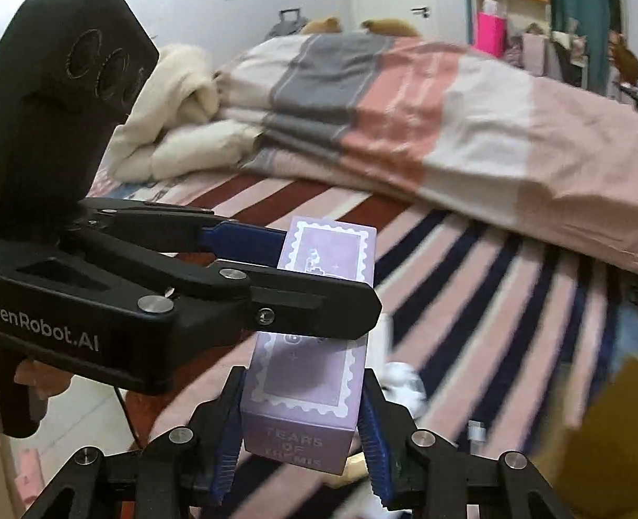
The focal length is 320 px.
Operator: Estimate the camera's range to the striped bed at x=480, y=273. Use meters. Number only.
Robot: 0.412
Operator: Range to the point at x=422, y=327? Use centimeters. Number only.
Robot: 35.2
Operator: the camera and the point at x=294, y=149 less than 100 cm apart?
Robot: yes
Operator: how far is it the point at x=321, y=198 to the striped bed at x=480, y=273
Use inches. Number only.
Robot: 11.9
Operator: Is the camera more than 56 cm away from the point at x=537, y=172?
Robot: no
